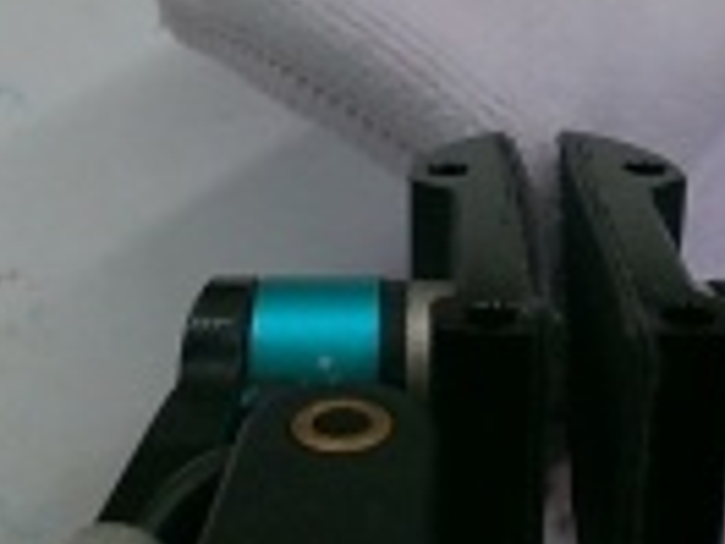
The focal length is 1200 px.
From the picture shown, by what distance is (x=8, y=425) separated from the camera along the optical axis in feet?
0.561

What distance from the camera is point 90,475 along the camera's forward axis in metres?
0.168

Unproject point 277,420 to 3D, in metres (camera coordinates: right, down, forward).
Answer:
(-0.005, 0.009, 0.075)

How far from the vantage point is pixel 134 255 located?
18.4 centimetres

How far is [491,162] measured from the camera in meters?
0.109

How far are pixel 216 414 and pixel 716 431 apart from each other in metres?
0.034

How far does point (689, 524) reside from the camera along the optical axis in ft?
0.274

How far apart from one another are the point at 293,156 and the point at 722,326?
0.120 meters

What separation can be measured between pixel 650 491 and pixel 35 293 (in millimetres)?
120

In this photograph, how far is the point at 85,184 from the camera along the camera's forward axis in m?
0.190

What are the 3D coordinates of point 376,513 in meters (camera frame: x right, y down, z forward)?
(0.001, 0.013, 0.067)

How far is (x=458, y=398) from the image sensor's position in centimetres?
8.4

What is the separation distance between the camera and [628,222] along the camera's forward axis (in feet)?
0.308

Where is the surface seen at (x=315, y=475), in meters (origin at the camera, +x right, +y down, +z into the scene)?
(-0.003, 0.011, 0.070)

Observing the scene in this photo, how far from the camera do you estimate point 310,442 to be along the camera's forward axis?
72 mm
